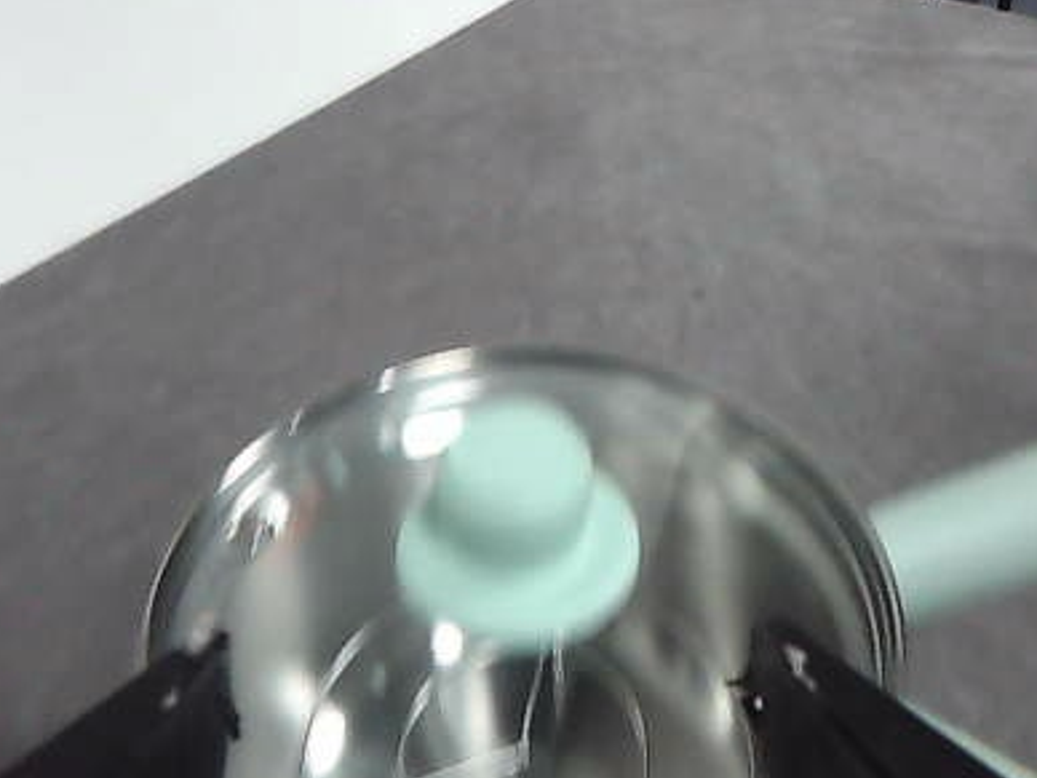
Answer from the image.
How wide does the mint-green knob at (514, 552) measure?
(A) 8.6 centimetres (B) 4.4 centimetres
B
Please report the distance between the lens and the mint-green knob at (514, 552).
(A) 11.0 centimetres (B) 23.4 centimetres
B
